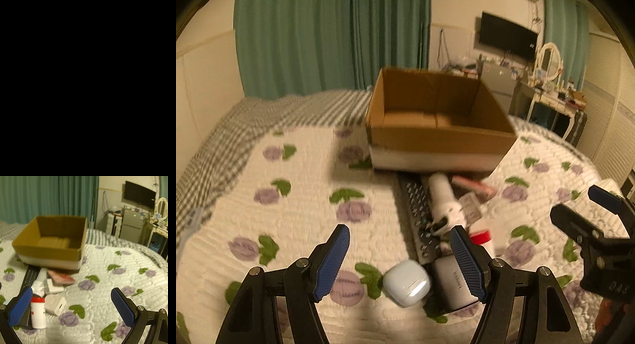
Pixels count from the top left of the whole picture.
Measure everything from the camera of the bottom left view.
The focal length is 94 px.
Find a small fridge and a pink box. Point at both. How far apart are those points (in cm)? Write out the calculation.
Small fridge: at (131, 226), depth ≈ 137.6 cm
Pink box: at (62, 277), depth ≈ 26.4 cm
Offset across the image ≈ 128.8 cm
Depth offset = 137.6 - 26.4 = 111.2 cm
Straight-line distance = sqrt(offset across the image^2 + depth offset^2) = sqrt(128.8^2 + 111.2^2) = 170.2 cm
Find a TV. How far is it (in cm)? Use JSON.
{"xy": [139, 194], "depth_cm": 116.5}
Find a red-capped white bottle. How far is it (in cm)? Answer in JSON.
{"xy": [38, 311], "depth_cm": 17.4}
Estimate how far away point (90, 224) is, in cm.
206.1
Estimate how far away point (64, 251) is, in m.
0.23
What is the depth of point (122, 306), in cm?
7.2
